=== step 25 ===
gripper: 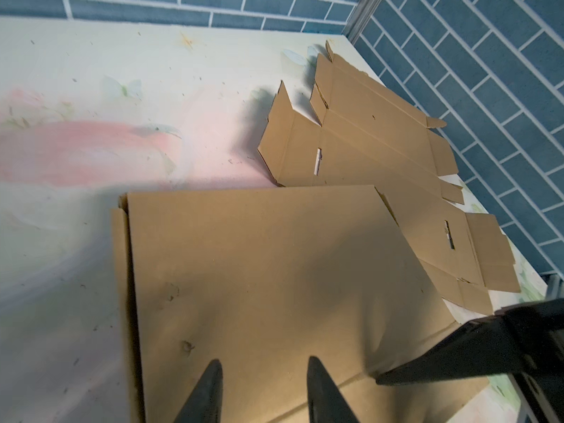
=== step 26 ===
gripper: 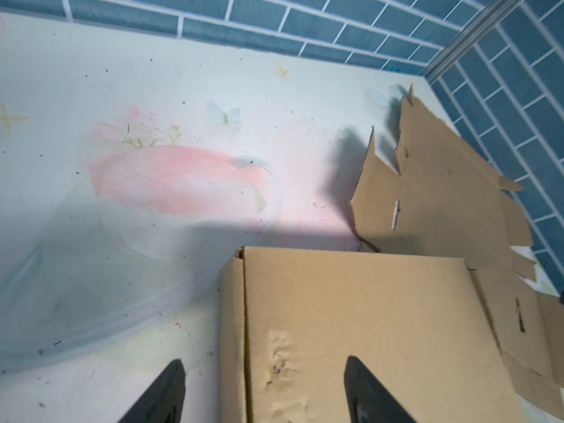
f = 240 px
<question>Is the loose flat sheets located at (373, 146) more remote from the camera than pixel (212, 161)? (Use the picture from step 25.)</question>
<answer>Yep</answer>
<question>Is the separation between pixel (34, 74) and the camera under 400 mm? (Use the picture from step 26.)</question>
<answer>Yep</answer>
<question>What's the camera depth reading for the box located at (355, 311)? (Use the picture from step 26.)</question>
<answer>Approximately 195 mm</answer>
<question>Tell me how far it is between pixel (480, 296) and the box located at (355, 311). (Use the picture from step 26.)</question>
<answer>Approximately 181 mm</answer>
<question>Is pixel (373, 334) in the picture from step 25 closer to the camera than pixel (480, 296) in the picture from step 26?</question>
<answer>Yep</answer>
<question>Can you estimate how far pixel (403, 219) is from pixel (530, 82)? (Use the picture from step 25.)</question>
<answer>Approximately 388 mm</answer>
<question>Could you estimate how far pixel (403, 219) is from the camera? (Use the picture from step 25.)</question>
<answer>Approximately 410 mm</answer>
